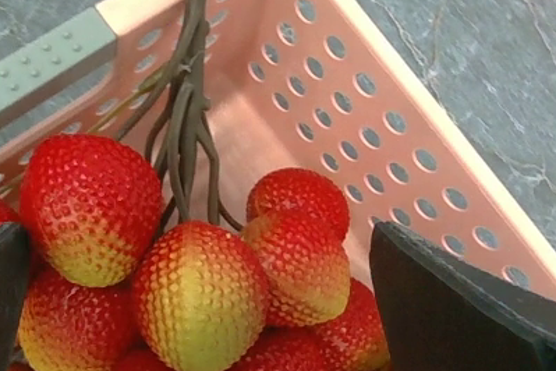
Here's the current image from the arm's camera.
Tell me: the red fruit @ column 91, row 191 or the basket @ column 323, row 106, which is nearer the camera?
The red fruit

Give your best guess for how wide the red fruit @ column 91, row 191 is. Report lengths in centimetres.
3.5 cm

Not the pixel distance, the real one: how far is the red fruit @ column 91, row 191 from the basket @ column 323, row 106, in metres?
0.099 m

